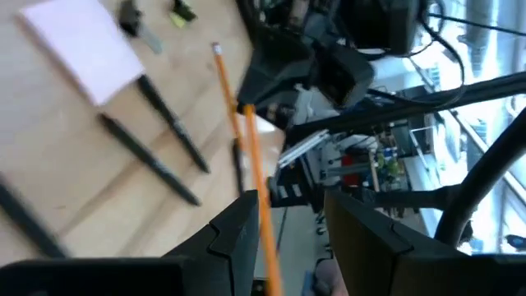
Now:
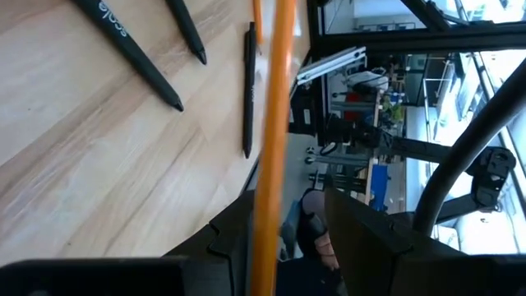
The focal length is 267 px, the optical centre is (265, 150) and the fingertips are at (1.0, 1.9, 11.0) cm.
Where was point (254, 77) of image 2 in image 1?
[244, 173]
